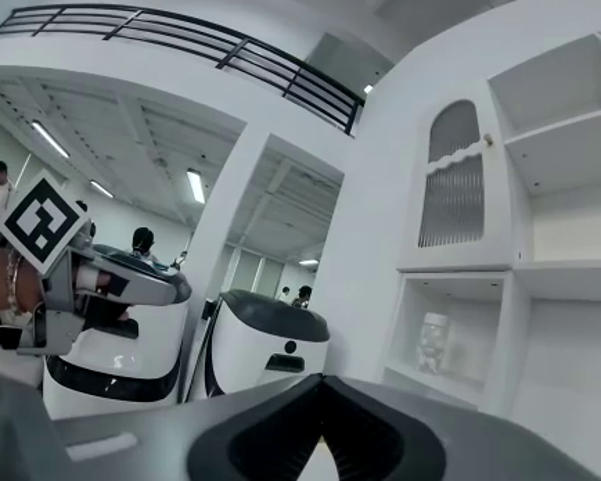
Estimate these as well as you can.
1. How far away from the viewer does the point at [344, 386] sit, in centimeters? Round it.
Approx. 8 centimeters.
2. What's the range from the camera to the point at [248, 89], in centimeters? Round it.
Approx. 168 centimeters.
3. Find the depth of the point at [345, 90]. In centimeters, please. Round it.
Approx. 230 centimeters.
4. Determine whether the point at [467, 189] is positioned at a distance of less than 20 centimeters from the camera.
No.
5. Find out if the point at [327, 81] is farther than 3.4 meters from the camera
No.
